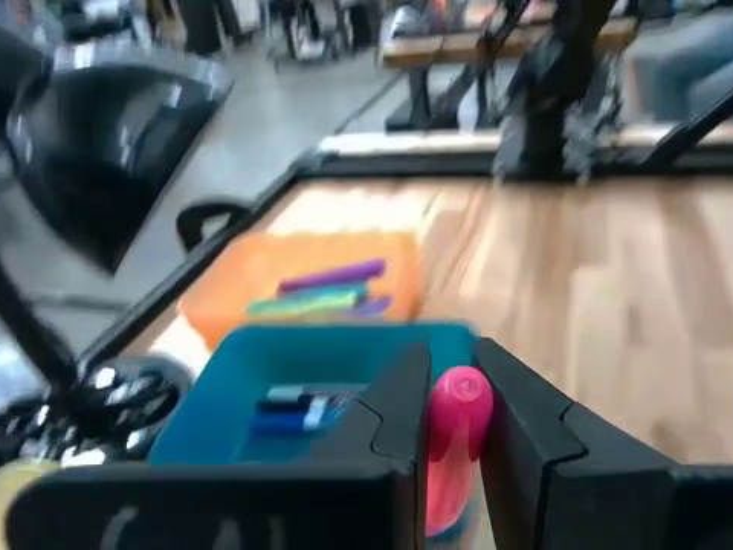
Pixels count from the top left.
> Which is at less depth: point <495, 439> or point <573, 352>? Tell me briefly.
Looking at point <495, 439> and point <573, 352>, what sits nearer the lens is point <495, 439>.
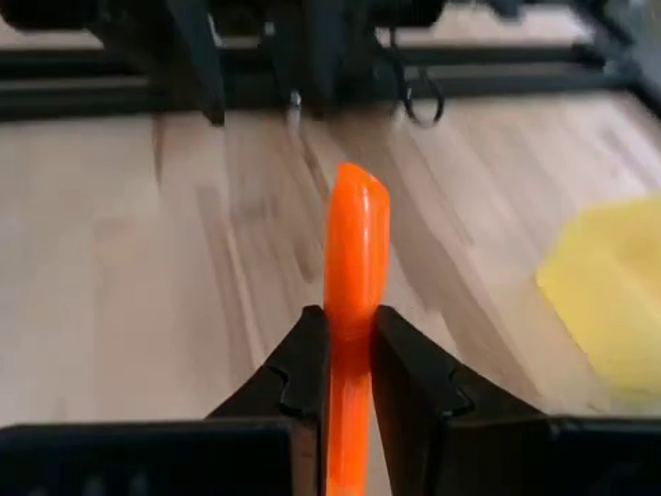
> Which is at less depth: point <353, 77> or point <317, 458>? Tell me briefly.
Looking at point <353, 77> and point <317, 458>, what sits nearer the lens is point <317, 458>.
